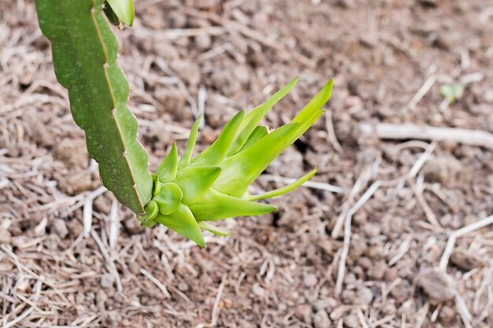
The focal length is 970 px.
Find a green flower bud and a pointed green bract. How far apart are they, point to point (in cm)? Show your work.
Green flower bud: pixel (225, 170), depth ~ 51.4 cm
Pointed green bract: pixel (226, 207), depth ~ 50.7 cm
Offset in the image plane ~ 1.9 cm
Depth offset = 51.4 - 50.7 = 0.7 cm
Straight-line distance = sqrt(offset in the image plane**2 + depth offset**2) = sqrt(1.9**2 + 0.7**2) = 2.0 cm
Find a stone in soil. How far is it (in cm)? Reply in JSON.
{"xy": [436, 285], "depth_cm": 63.7}
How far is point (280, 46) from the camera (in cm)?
81.2
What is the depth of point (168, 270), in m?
0.613
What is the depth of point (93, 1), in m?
0.441
